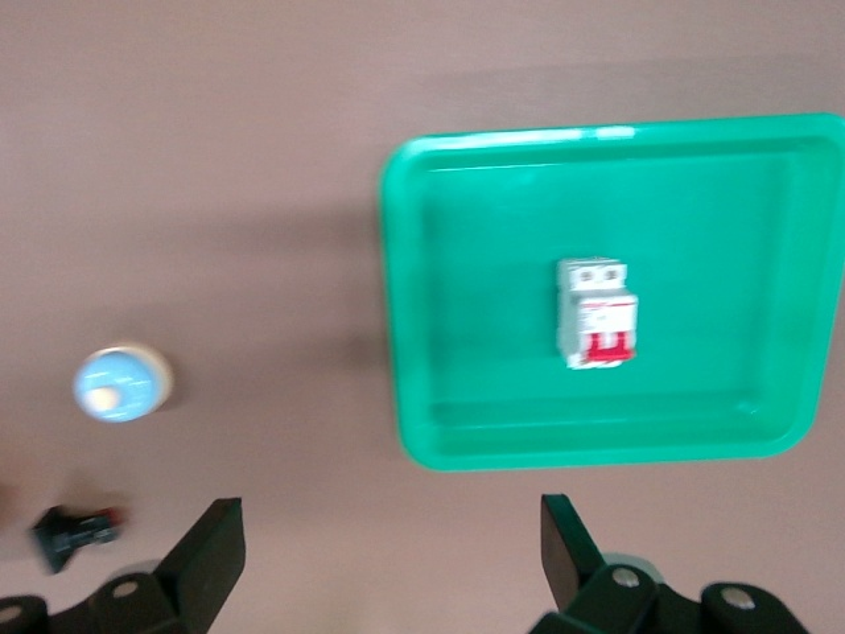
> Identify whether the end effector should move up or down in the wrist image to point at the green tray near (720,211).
up
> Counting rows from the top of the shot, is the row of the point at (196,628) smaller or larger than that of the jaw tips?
larger
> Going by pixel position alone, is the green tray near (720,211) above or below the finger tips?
above
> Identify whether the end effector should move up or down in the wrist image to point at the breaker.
up
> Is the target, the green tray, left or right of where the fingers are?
right
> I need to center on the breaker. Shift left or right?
right
